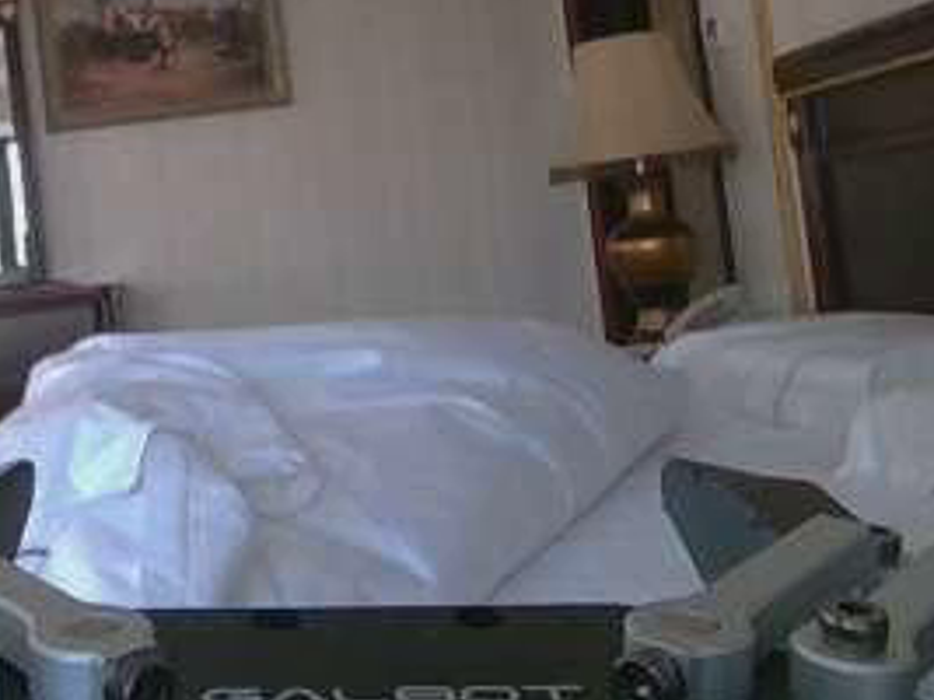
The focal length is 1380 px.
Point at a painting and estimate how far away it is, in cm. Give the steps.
Position in the image: (155, 29)
Opposite edges: (41, 41), (277, 13)
Size in the image = sqrt((277 - 41)^2 + (41 - 13)^2) = 238 px
Actual size: about 78.6 cm
Distance = focal length * actual size / size in the image = 1380 * 78.6 / 238 = 455.7 cm
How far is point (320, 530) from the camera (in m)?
1.158
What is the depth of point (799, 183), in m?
2.805
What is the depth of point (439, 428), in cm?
136.7
